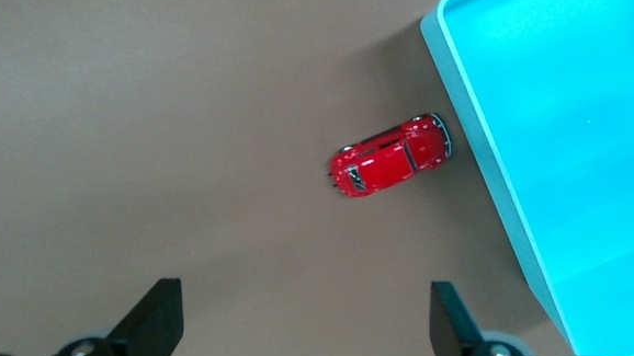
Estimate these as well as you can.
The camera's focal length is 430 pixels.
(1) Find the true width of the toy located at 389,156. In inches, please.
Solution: 1.9 inches.
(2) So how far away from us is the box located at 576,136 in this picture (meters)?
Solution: 0.400 meters.
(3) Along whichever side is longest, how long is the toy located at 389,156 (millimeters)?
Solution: 112 millimeters.
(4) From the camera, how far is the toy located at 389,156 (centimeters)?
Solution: 36.4 centimeters.
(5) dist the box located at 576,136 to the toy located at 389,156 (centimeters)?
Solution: 18.6 centimeters.
